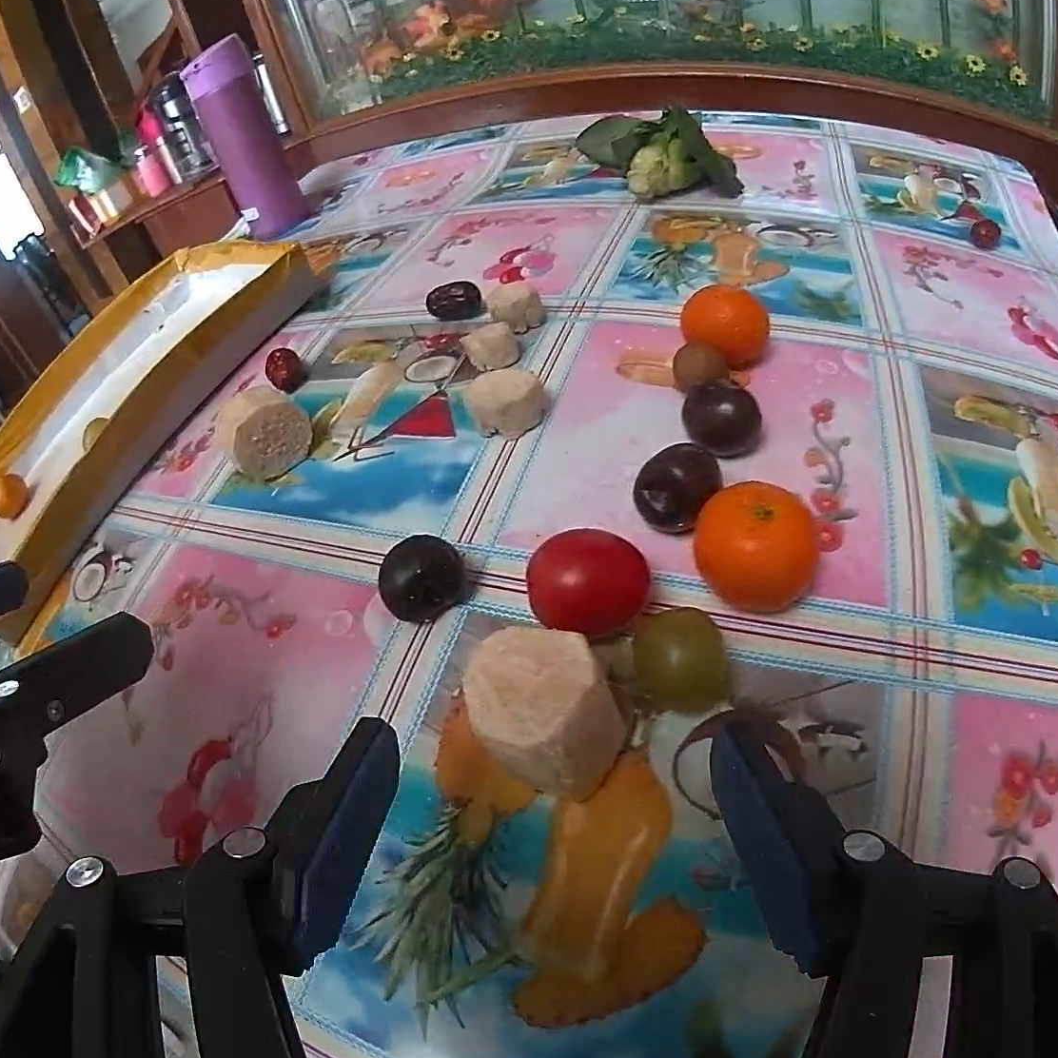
Swiping on a touchscreen showing this image from the orange at pixel <755, 547> straight over to the cut cylinder chunk at pixel <544, 712>, would the swipe go right or left?
[1] left
[2] right
-> 1
Scanning the photo from top to bottom, which of the cut cylinder chunk at pixel <544, 712> or the orange at pixel <755, 547> would you reach first?
[1] the cut cylinder chunk
[2] the orange
-> 2
A person stands opposite the camera, facing it. Is 'reach right from the orange at pixel <755, 547>' the right advice for getting the red tomato at pixel <587, 580>?
[1] no
[2] yes
-> 2
